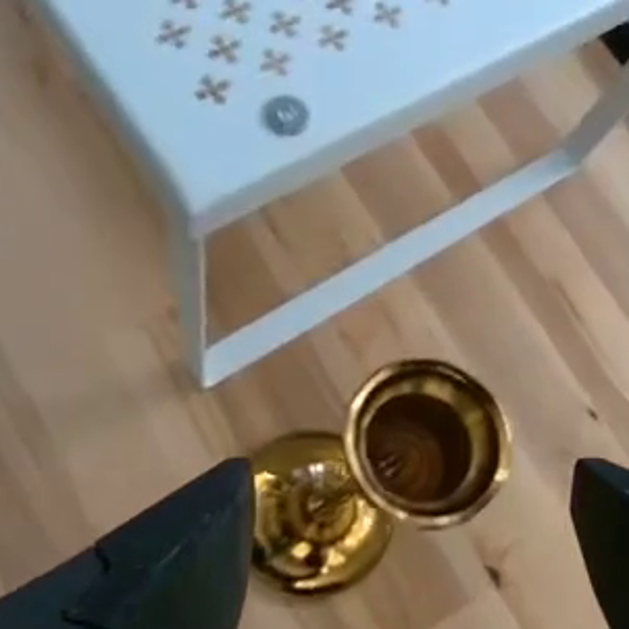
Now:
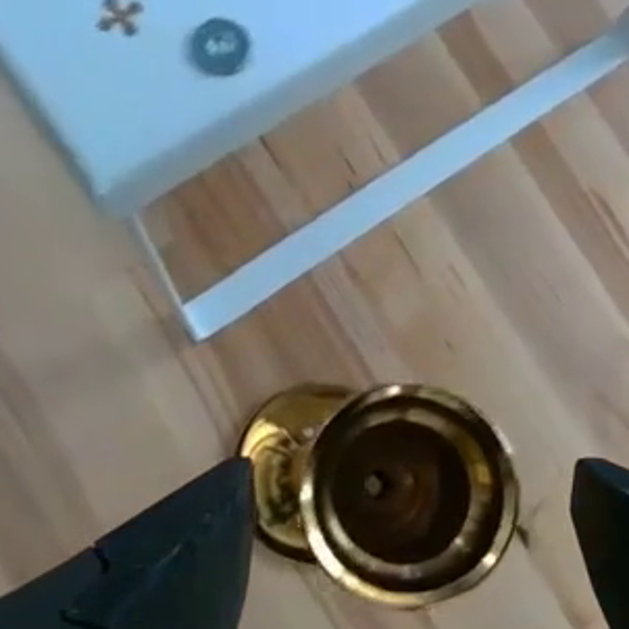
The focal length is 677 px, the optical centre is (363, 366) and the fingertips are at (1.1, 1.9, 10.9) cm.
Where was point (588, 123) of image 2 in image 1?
[544, 221]
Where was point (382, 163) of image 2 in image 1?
[370, 244]
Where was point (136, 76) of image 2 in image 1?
[223, 131]
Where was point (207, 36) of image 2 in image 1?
[276, 108]
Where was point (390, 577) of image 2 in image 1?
[415, 509]
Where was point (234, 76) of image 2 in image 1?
[297, 136]
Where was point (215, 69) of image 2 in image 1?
[282, 131]
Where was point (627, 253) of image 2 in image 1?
[582, 330]
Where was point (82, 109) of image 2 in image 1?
[182, 152]
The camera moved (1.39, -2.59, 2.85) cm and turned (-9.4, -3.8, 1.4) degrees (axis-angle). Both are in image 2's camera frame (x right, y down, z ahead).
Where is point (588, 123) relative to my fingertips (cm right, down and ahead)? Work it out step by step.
In image 1: (544, 221)
Lens distortion: small
With the camera's turn undone = (544, 221) rotated by (9.4, 3.8, -1.4) degrees = (599, 90)
Disparity in y = 90 - 123 = -33 px
Pixels from centre = 90 - 366 = -276 px
Depth = (focal length * move down - pixels from centre * move ahead) / disparity = (677 * (-2.59) - (-276) * 2.85) / (-33) = (-1753.43 - (-786.6)) / (-33) = -966.83 / (-33) = 29.3 cm
Right of the camera: about 9.8 cm
Down from the camera: about -10.6 cm
From the fingertips = (right, down, depth) - fingertips = (9.8, -10.6, 29.3) - (1.1, 1.9, 10.9) = (8.7, -12.5, 18.4) cm
If I closed now, would that point be between the fingertips? no
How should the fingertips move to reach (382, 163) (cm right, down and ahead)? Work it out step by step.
In image 1: (370, 244)
Lens distortion: small
With the camera's turn undone = (370, 244) rotated by (9.4, 3.8, -1.4) degrees = (412, 123)
Disparity in y = 123 - 163 = -40 px
Pixels from centre = 123 - 366 = -243 px
Depth = (focal length * move down - pixels from centre * move ahead) / disparity = (677 * (-2.59) - (-243) * 2.85) / (-40) = (-1753.43 - (-692.55)) / (-40) = -1060.88 / (-40) = 26.5 cm
Right of the camera = (x - centre x) * depth / focal length = (382 - 363) * 26.5 / 677 = 0.7 cm
Down from the camera = (y - centre y) * depth / focal length = (163 - 366) * 26.5 / 677 = -7.9 cm
From the fingertips = (right, down, depth) - fingertips = (0.7, -7.9, 26.5) - (1.1, 1.9, 10.9) = (-0.4, -9.8, 15.6) cm
If I closed now, would that point be between the fingertips? no
